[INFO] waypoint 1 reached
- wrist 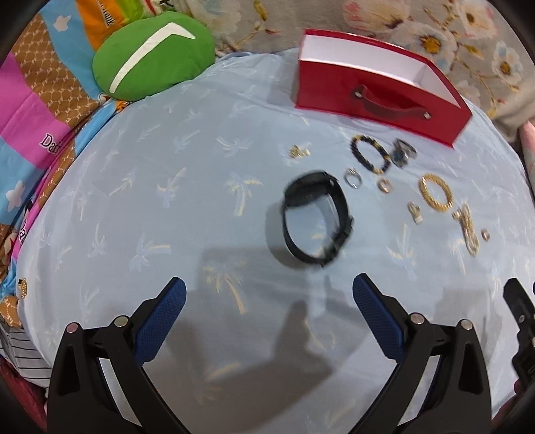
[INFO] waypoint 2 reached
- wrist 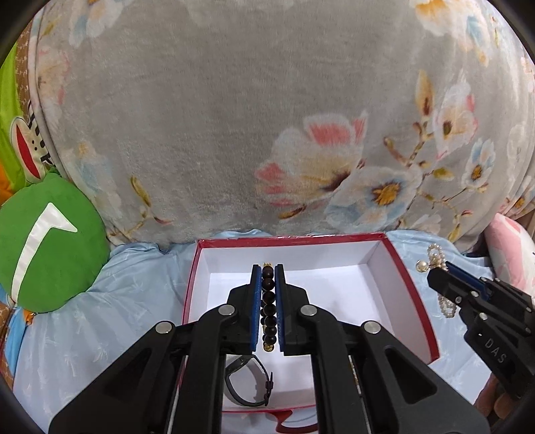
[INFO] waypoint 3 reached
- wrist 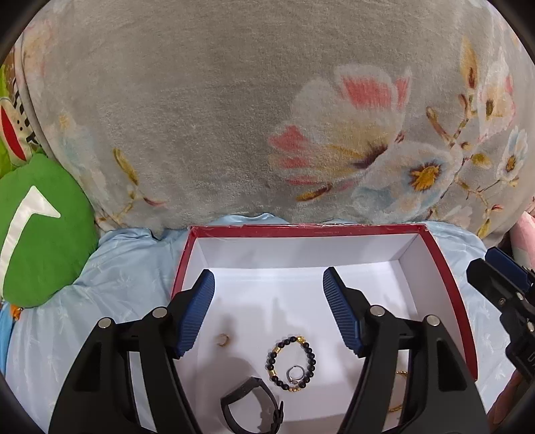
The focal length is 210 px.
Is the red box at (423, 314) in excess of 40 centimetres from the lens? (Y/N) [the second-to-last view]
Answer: N
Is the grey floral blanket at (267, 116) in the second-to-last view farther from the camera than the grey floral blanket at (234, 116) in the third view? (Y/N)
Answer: Y
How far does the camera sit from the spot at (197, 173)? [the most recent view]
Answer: 27.3 centimetres
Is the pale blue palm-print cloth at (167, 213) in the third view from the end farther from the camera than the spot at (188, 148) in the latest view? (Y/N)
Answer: N
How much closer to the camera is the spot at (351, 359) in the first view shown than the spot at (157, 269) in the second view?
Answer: 23.3 centimetres
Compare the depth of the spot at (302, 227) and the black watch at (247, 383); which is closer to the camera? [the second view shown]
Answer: the black watch at (247, 383)
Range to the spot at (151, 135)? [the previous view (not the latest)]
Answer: 26.2 centimetres
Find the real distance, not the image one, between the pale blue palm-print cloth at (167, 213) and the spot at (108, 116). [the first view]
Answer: 41.2 centimetres
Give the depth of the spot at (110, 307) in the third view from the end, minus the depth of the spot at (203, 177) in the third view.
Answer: -13.2 centimetres
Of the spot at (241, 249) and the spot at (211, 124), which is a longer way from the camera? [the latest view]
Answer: the spot at (241, 249)
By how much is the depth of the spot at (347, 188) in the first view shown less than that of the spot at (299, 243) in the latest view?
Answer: 3.9 centimetres
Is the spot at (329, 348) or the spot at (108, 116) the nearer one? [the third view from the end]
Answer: the spot at (329, 348)
